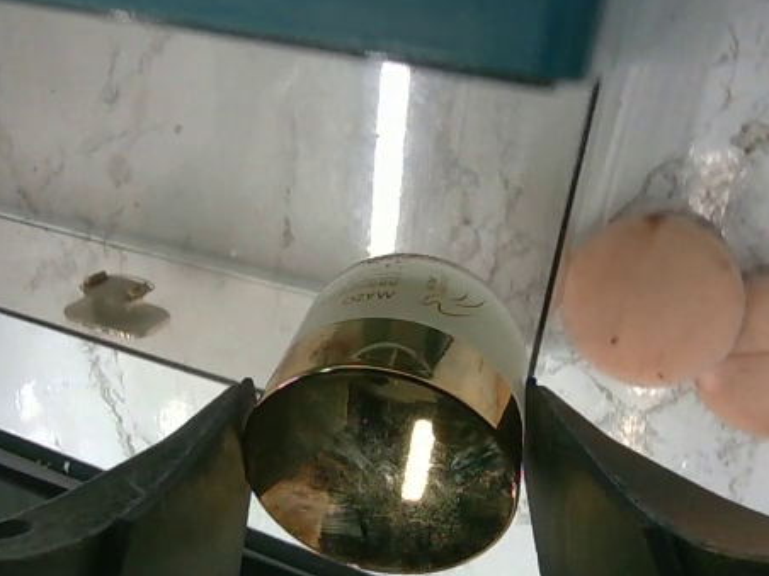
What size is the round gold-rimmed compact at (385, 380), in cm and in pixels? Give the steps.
Real span ≈ 6.8 cm
Opposite edges: (376, 569), (392, 255)
Span in the image = √((392 − 376)² + (569 − 255)²) = 314 px
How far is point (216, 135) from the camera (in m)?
0.267
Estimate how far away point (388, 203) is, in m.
0.253
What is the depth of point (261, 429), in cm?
12.9
